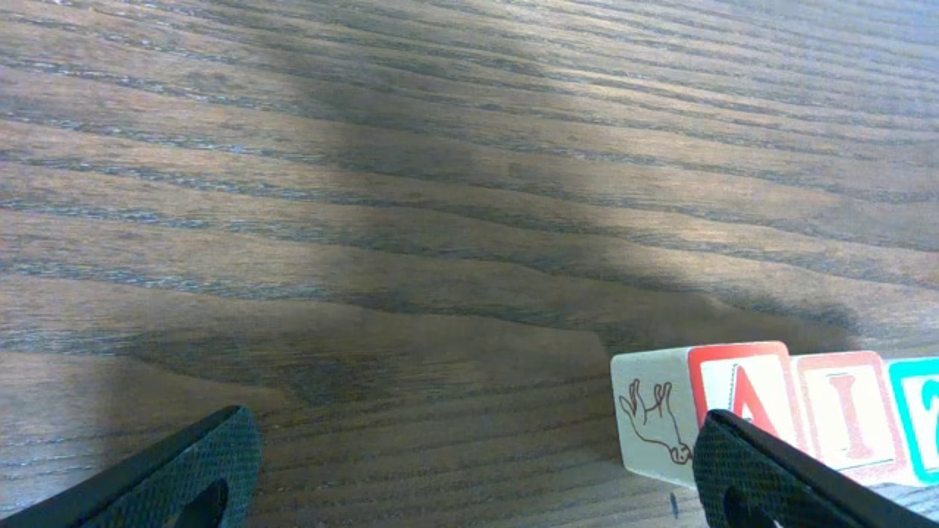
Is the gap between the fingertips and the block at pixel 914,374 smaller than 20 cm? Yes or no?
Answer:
Yes
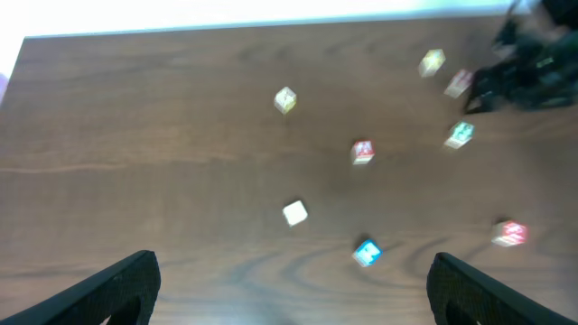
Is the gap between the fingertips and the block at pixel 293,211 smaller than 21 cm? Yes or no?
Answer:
No
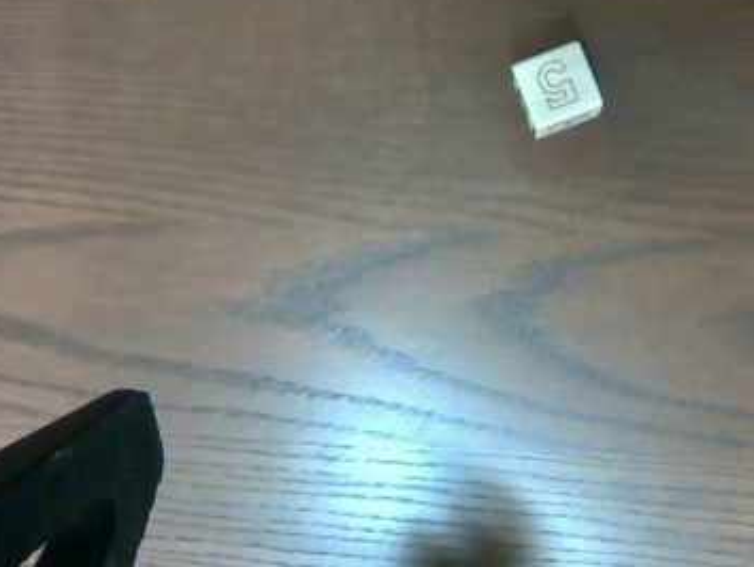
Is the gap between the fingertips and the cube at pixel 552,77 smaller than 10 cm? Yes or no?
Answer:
No
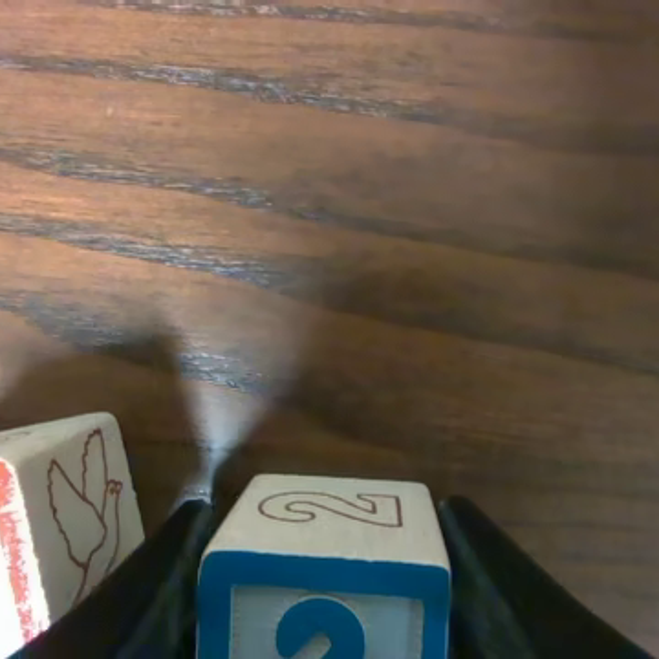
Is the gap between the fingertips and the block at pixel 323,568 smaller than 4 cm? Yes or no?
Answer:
Yes
